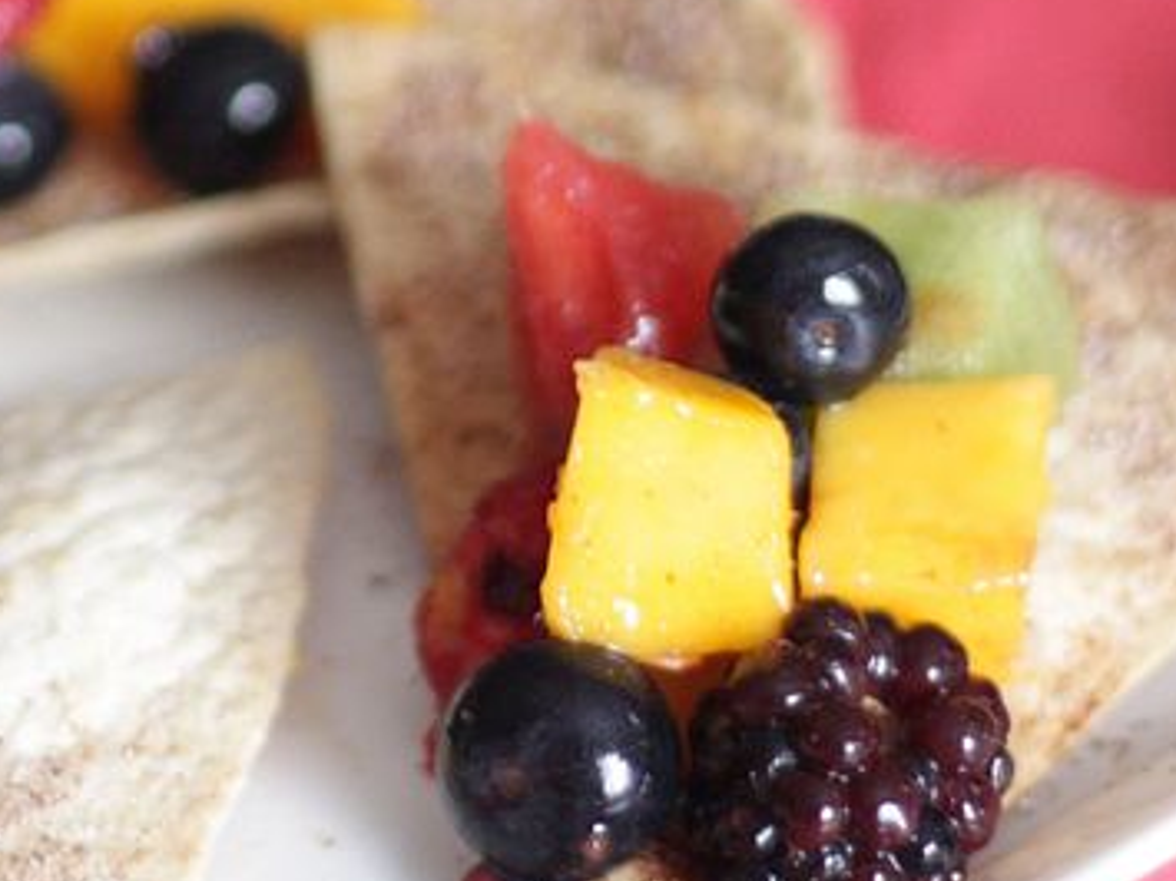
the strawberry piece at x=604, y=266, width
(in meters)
About 0.014 m
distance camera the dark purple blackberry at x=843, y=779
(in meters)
About 0.398 m
